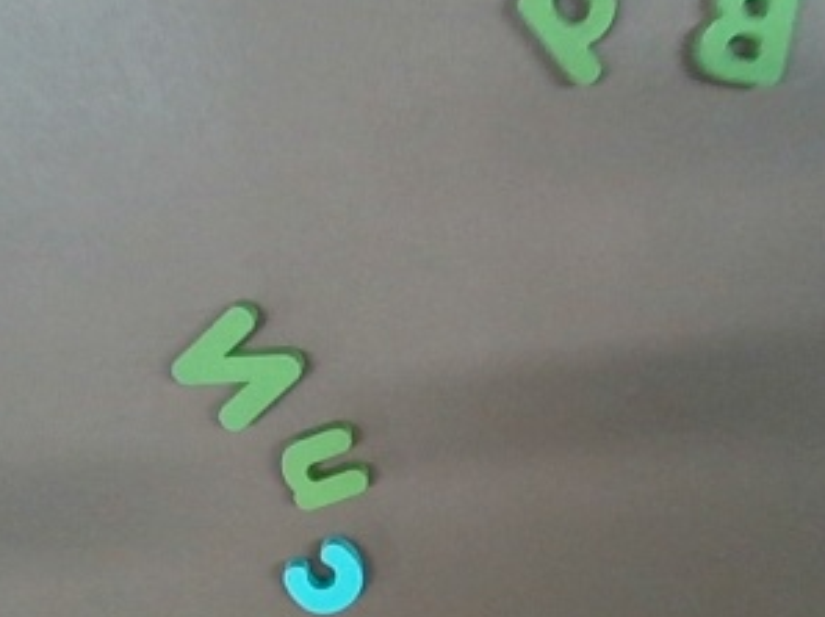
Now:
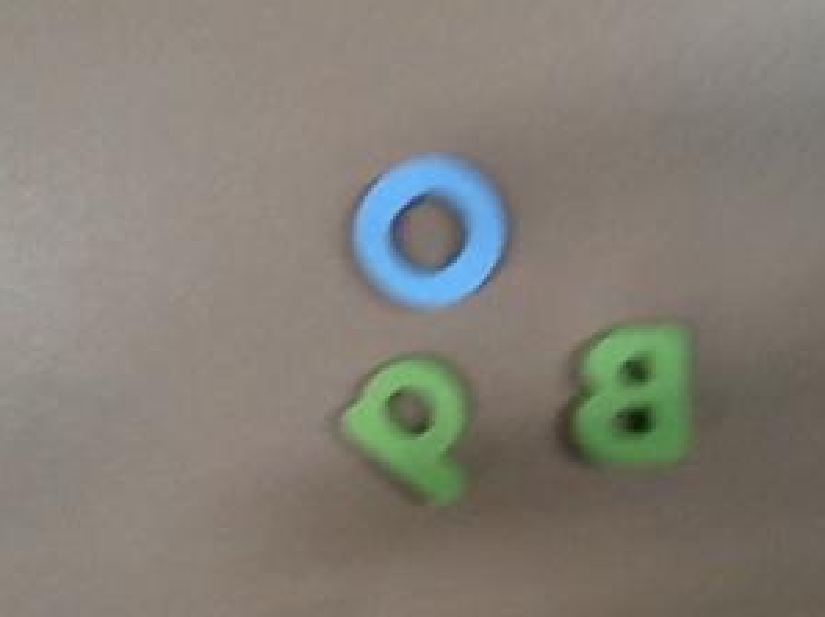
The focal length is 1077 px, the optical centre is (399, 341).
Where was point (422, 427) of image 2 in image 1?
[577, 19]
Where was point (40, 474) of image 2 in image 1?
[261, 5]
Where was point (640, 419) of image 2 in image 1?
[749, 47]
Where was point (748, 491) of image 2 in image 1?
[821, 125]
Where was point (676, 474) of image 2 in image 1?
[768, 100]
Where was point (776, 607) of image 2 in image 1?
[820, 224]
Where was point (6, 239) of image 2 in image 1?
out of view
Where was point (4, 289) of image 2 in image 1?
out of view
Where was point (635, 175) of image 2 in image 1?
out of view
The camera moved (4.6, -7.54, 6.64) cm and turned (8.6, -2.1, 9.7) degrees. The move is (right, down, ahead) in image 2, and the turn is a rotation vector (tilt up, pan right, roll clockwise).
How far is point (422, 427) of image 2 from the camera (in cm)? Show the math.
Same point in image 1: (577, 19)
Lens distortion: small
With the camera's turn undone = (577, 19) rotated by (-8.6, 2.1, -9.7) degrees = (569, 159)
Shift in y = 159 − 427 = -268 px
Pixels from centre = 159 − 341 = -182 px
Depth = (focal length × move down − pixels from centre × move ahead) / shift = (1077 × (-7.54) − (-182) × 6.64) / (-268) = (-8120.58 − (-1208.48)) / (-268) = -6912.1 / (-268) = 25.8 cm
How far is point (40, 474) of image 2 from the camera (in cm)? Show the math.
Same point in image 1: (261, 5)
Lens distortion: small
With the camera's turn undone = (261, 5) rotated by (-8.6, 2.1, -9.7) degrees = (265, 199)
Shift in y = 199 − 474 = -275 px
Pixels from centre = 199 − 341 = -142 px
Depth = (focal length × move down − pixels from centre × move ahead) / shift = (1077 × (-7.54) − (-142) × 6.64) / (-275) = (-8120.58 − (-942.88)) / (-275) = -7177.7 / (-275) = 26.1 cm
